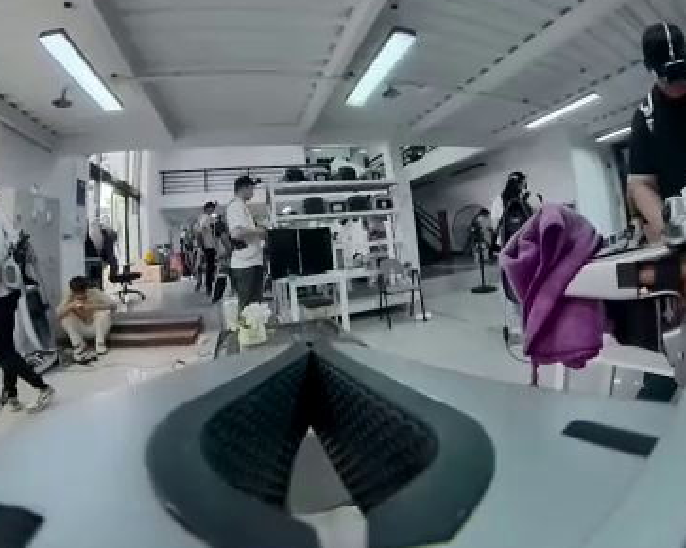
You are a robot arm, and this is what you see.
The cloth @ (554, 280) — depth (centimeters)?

Roughly 21.2 cm

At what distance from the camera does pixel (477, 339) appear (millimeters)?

Roughly 2973 mm

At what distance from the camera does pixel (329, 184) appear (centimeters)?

Roughly 370.3 cm

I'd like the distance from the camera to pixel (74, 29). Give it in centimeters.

Roughly 109.6 cm

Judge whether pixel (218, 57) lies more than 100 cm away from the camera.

Yes

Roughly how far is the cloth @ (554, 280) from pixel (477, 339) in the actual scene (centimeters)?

Roughly 310.0 cm

